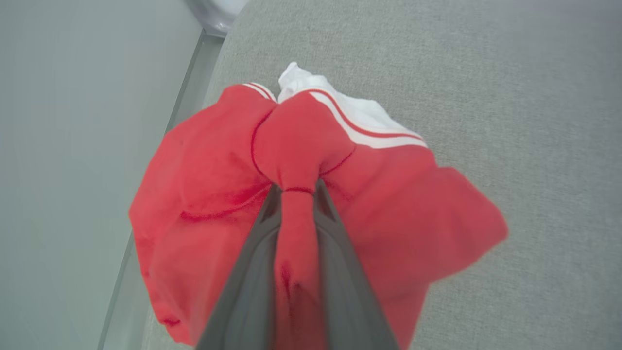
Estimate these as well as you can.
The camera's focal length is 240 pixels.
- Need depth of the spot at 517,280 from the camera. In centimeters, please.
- The spot at 517,280 is at a depth of 18.3cm.
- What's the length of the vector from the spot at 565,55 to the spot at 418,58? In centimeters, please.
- distance from the spot at 565,55 to the spot at 418,58 is roughly 15.1cm
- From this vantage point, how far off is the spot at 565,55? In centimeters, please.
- The z-distance from the camera to the spot at 565,55 is 22.2cm.
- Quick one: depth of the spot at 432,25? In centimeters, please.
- The z-distance from the camera to the spot at 432,25 is 24.1cm.
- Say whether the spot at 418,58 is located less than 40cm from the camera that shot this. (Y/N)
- Y.
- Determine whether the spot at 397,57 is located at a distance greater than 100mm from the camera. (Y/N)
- Y.
